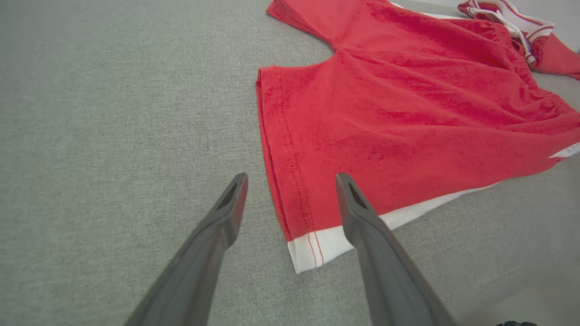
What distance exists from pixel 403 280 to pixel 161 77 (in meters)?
0.203

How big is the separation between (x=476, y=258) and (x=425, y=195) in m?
0.061

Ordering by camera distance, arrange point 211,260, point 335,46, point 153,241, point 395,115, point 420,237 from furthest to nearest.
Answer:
point 335,46
point 395,115
point 420,237
point 153,241
point 211,260

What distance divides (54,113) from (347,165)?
0.213 metres

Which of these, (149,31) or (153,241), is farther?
(149,31)

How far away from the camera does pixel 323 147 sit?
164mm

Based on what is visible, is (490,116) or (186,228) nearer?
(186,228)

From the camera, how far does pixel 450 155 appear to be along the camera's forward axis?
0.570 feet

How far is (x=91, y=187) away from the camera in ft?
0.432

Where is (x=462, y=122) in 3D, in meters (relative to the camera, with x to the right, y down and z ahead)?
(0.160, -0.032, 0.198)

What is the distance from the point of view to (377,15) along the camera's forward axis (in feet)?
0.915

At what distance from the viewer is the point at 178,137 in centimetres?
15.3

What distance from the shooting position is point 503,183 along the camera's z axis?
18.6 centimetres

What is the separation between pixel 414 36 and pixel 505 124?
5.56 inches

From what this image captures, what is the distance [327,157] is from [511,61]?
0.793 feet

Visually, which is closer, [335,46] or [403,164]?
[403,164]

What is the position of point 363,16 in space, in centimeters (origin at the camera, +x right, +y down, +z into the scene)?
(9.4, -17.7, 27.3)

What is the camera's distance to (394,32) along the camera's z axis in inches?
10.36

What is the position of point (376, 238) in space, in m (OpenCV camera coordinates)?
(0.028, 0.026, 0.071)

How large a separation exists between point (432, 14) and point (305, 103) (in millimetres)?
339

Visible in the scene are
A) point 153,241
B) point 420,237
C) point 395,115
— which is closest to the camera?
point 153,241

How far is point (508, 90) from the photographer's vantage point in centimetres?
21.0

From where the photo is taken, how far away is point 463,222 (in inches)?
6.52
